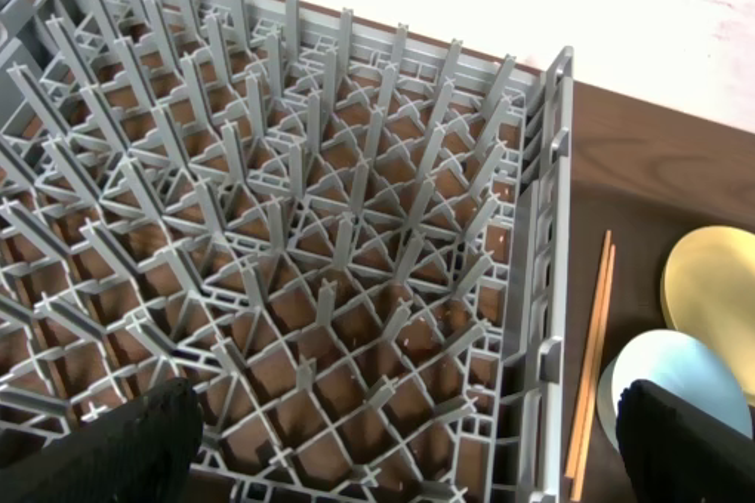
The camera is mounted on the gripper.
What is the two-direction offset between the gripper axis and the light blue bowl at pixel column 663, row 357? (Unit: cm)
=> right by 21.9 cm, down by 19.5 cm
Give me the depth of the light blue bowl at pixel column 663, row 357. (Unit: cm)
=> 40.2 cm
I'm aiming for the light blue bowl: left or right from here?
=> right
